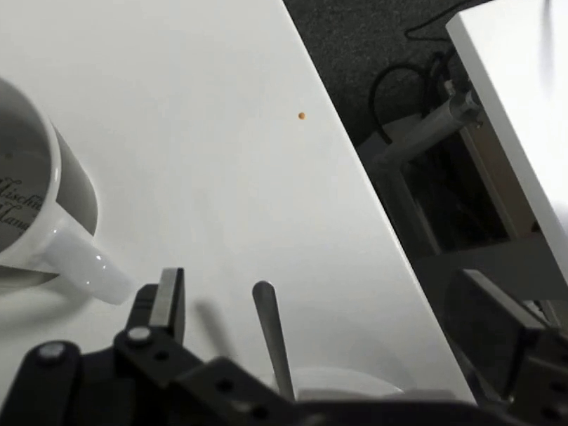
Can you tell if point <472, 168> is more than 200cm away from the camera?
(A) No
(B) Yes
(A)
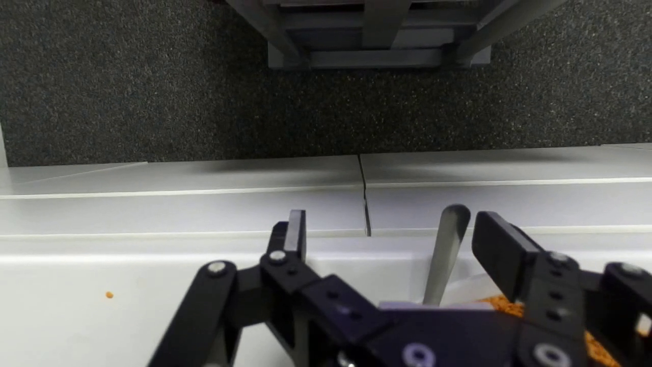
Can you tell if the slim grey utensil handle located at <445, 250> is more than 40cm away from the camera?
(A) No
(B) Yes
(A)
